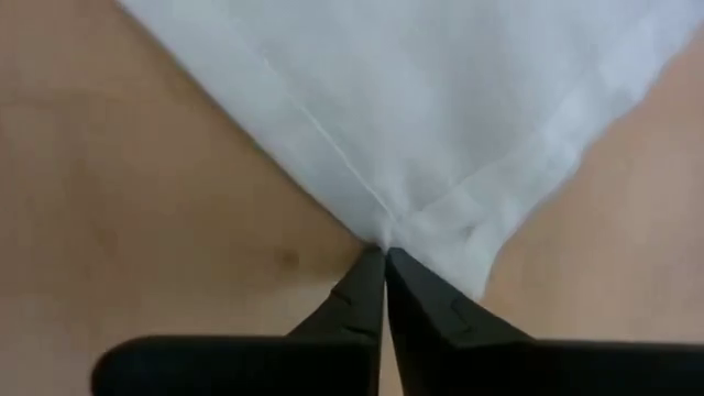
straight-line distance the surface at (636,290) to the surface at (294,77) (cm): 17
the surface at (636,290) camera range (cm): 16
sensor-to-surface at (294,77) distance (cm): 9
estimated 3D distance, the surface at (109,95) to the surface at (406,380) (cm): 9
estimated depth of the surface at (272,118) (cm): 9
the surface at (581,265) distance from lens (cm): 14
